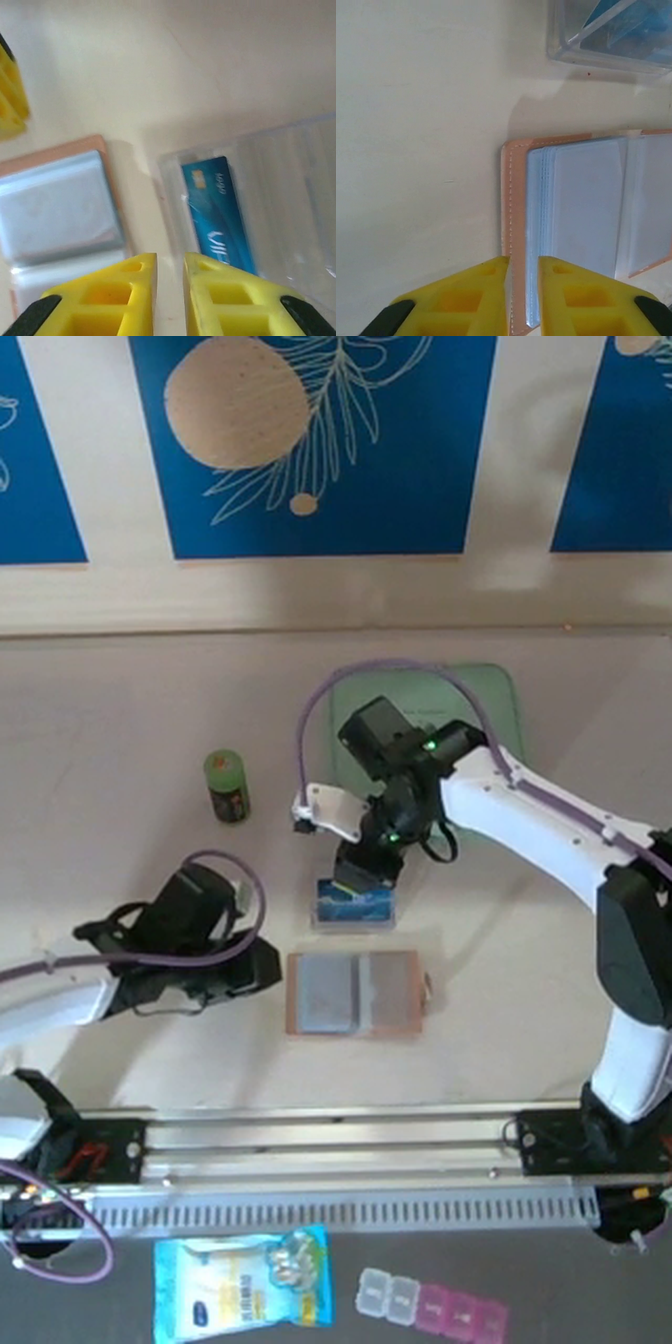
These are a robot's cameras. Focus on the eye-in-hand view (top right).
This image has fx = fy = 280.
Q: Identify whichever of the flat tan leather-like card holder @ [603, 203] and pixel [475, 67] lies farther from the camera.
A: the flat tan leather-like card holder @ [603, 203]
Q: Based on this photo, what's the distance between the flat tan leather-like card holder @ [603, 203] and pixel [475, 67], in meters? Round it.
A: 0.10 m
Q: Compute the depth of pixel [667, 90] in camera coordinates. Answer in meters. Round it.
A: 0.19 m
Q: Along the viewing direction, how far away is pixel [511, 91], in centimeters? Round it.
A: 12 cm
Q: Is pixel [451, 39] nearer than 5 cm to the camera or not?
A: no
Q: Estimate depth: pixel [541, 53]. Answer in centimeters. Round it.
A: 12 cm
